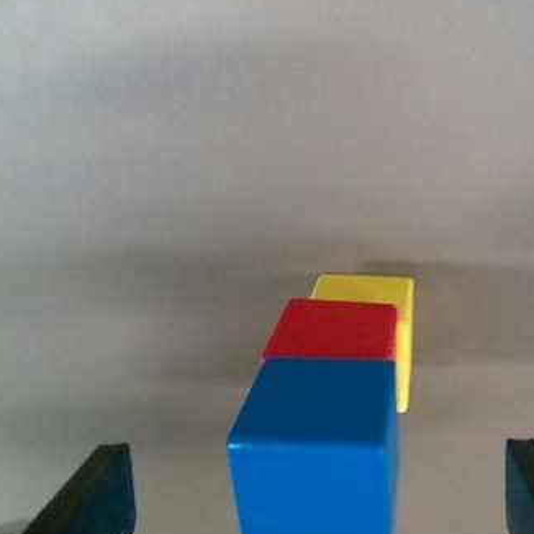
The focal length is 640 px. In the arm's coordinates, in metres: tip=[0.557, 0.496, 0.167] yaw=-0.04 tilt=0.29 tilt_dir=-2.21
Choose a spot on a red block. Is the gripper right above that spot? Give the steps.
Red block: at (333, 330)
Going straight down, the gripper lands at: (390, 224)
Error right in the picture ≈ -0.015 m
Error up in the picture ≈ -0.019 m
Picture right, in the arm's axes = (cos(yaw), sin(yaw)) = (cos(-0.04), sin(-0.04)) = (0.999, -0.040)
Picture up, in the arm's axes = (-sin(yaw), cos(yaw)) = (0.040, 0.999)
Move = error right × picture right + error up × picture up = -0.015 × (0.999, -0.040) + (-0.019) × (0.040, 0.999) = (-0.016, -0.018) m
Goal = tip + move = (0.557, 0.496) + (-0.016, -0.018) = (0.541, 0.478) m
Length of the move = √((-0.016)² + (-0.018)²) = 0.024 m
Lined up (within 0.02 m)? 0.024 ≥ 0.02, so no
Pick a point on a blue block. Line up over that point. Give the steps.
Blue block: at (318, 464)
Going straight down, the gripper lands at: (390, 224)
Error right in the picture ≈ -0.005 m
Error up in the picture ≈ -0.023 m
Picture right, in the arm's axes = (cos(yaw), sin(yaw)) = (cos(-0.04), sin(-0.04)) = (0.999, -0.040)
Picture up, in the arm's axes = (-sin(yaw), cos(yaw)) = (0.040, 0.999)
Move = error right × picture right + error up × picture up = -0.005 × (0.999, -0.040) + (-0.023) × (0.040, 0.999) = (-0.006, -0.023) m
Goal = tip + move = (0.557, 0.496) + (-0.006, -0.023) = (0.551, 0.473) m
Length of the move = √((-0.006)² + (-0.023)²) = 0.024 m
Lined up to begin with (within 0.02 m)? 0.024 ≥ 0.02, so no
